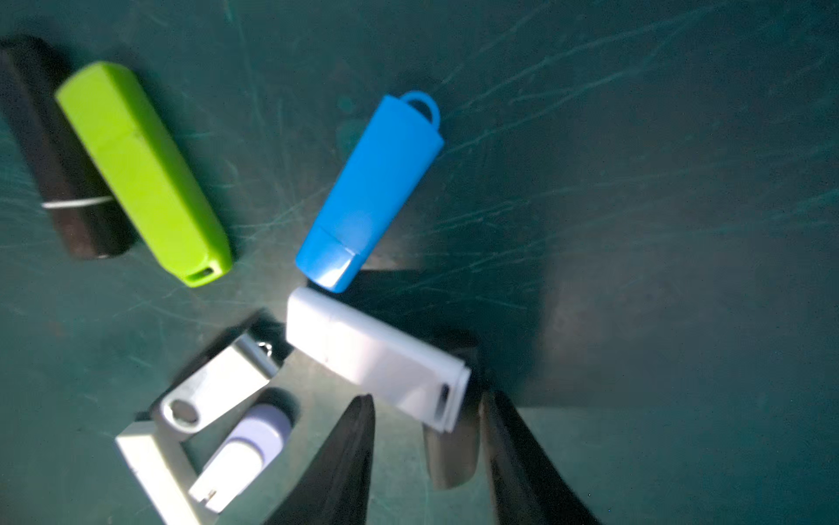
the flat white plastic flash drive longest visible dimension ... 58mm.
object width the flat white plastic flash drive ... 20mm.
